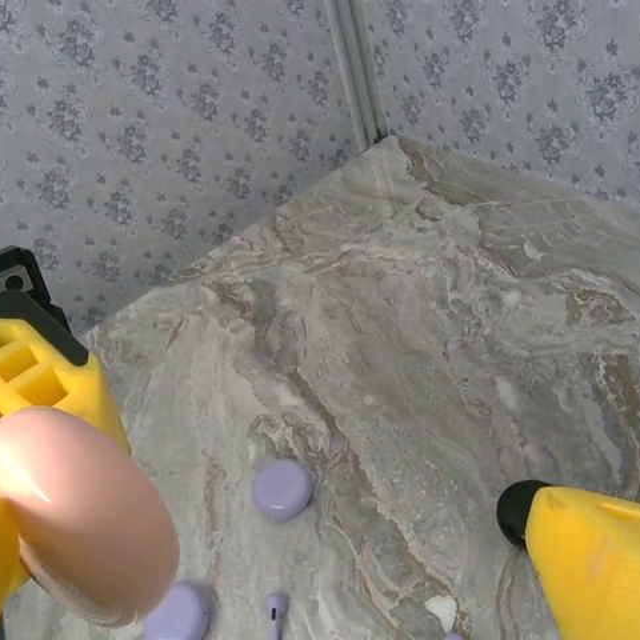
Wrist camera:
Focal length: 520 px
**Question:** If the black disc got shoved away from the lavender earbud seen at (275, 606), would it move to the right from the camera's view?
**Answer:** yes

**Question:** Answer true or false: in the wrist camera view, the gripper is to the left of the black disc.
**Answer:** true

